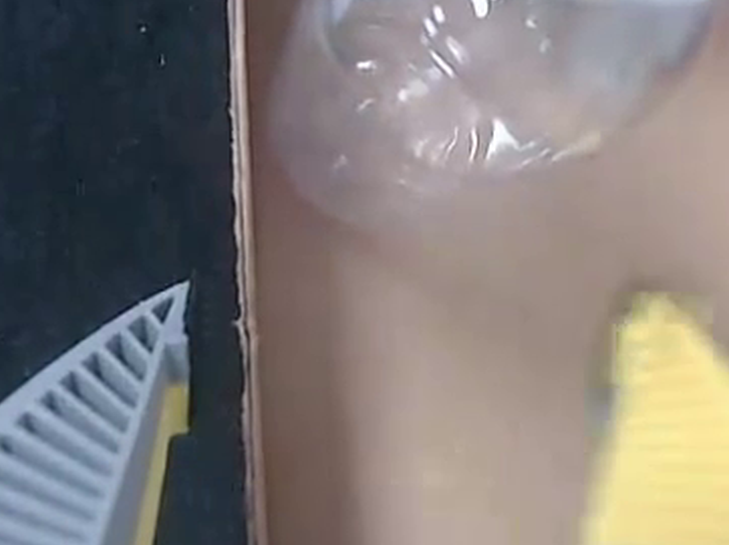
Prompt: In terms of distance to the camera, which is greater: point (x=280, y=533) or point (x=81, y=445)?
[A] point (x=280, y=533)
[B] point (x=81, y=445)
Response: [A]

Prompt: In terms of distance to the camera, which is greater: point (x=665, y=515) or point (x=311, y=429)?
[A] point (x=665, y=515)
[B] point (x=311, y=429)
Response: [B]

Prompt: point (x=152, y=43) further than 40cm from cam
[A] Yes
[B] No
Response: [B]

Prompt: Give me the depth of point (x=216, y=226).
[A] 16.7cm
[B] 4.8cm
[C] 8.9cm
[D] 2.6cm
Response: [A]

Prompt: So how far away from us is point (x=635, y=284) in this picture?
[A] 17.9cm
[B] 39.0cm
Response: [A]

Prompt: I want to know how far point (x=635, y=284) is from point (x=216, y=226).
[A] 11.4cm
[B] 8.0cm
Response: [B]

